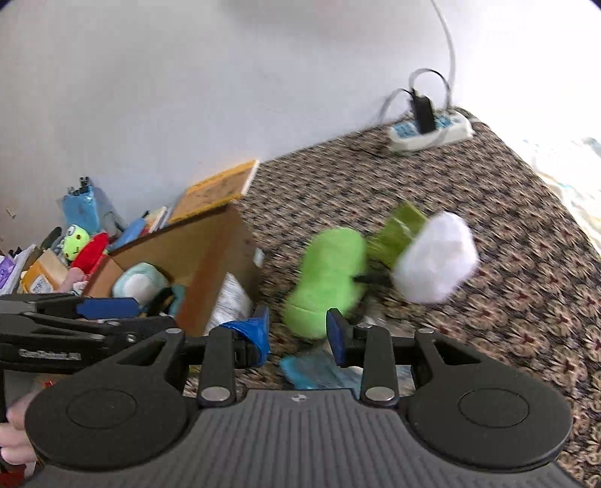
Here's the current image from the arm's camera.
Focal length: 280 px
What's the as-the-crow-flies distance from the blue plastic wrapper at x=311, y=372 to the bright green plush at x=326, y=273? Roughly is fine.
The distance is about 0.10 m.

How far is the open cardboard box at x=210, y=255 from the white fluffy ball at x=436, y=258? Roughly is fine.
0.24 m or so.

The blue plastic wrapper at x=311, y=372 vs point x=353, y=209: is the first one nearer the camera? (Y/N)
Y

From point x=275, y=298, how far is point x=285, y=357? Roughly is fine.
Estimated: 0.09 m.

